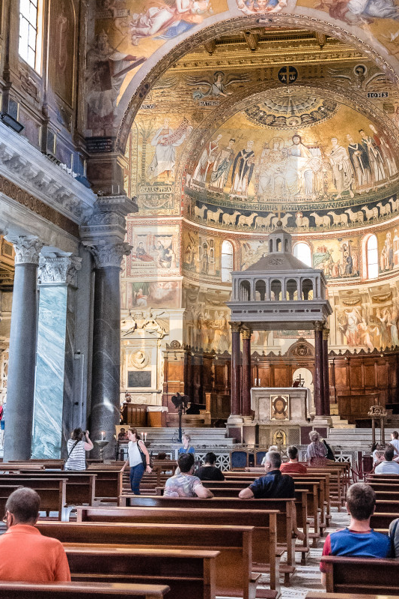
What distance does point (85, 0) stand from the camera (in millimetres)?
22445

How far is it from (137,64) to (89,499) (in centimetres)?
1297

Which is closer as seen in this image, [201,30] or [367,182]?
[201,30]

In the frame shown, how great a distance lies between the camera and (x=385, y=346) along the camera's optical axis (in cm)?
3538

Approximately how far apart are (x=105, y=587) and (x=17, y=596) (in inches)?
15.2

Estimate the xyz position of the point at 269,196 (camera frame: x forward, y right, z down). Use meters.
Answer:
(37.07, 2.81, -4.14)

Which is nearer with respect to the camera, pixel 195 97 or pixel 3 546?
pixel 3 546

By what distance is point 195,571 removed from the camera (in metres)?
5.38

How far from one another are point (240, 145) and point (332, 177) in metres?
3.85

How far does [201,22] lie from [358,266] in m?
16.7

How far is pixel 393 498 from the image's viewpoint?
9.59 meters

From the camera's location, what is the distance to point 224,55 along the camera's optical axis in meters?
29.8

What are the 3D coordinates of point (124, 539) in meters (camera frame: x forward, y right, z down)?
(6.80, -0.53, 1.68)

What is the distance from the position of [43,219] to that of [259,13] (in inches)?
286

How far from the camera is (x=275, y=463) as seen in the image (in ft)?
34.2

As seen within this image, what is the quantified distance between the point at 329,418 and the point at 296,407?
1.13m

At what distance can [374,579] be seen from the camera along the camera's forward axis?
5.15 metres

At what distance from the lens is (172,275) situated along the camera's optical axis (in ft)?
111

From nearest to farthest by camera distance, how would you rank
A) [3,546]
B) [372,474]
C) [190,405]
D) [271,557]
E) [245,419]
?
[3,546], [271,557], [372,474], [245,419], [190,405]

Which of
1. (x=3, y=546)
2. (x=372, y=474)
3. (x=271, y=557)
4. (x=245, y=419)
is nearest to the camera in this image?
(x=3, y=546)

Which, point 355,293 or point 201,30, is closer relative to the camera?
point 201,30

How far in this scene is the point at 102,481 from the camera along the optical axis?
13.5 m

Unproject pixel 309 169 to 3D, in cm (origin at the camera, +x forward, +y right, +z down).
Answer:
(3659, 435, -513)
